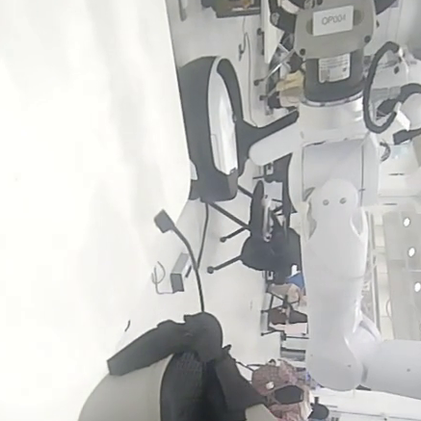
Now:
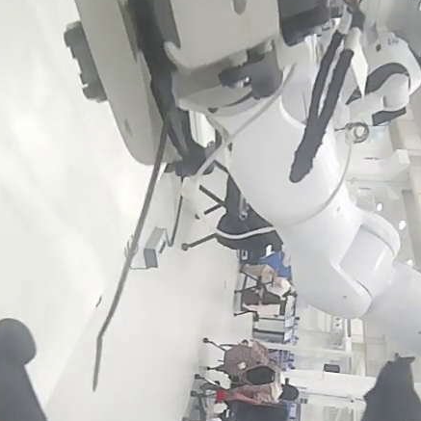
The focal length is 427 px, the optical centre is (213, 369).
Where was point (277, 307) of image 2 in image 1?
[304, 326]
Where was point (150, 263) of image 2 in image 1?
[177, 287]
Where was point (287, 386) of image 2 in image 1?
[317, 405]
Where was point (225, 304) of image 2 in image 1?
[253, 325]
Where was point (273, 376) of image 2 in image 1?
[301, 395]
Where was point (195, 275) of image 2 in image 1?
[221, 296]
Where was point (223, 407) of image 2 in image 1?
out of view
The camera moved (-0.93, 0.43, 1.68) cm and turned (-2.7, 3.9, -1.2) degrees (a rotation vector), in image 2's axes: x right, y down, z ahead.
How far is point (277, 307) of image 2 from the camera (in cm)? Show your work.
Match in image 1: (304, 326)
Lens distortion: small
Without the rotation = (304, 326) rotated by (2.7, -3.9, 1.2) degrees = (276, 308)
Shift in x = 276 - 277 = -1 px, too small to triangulate
Depth ≈ 490.6 cm
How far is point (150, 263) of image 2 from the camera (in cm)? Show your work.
Match in image 1: (177, 287)
Lens distortion: small
Without the rotation = (177, 287) rotated by (2.7, -3.9, 1.2) degrees = (149, 264)
Shift in x = 149 - 150 = -1 px, too small to triangulate
Depth ≈ 257.9 cm
